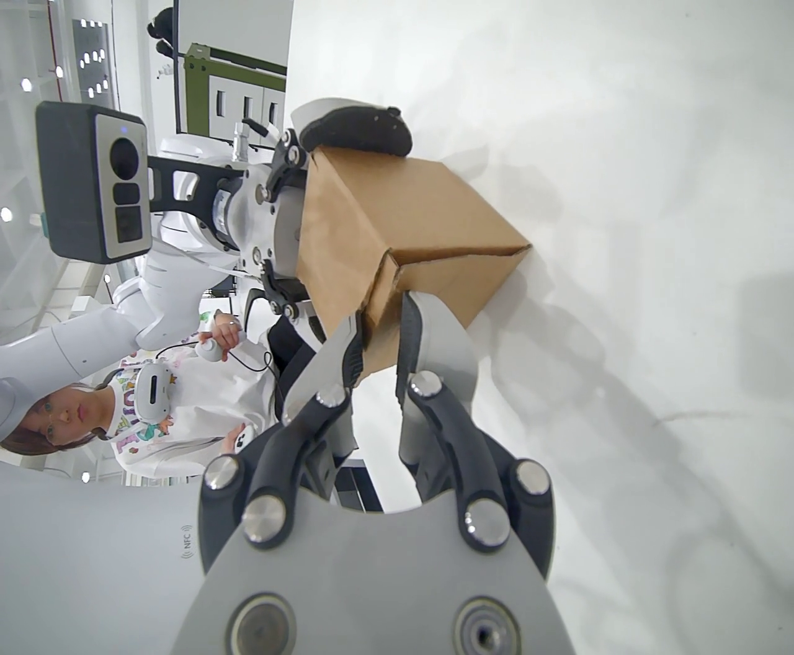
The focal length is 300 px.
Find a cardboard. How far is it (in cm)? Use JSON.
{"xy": [387, 226], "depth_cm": 11.2}
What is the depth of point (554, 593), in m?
0.136
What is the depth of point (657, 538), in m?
0.097
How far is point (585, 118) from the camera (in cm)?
11.0
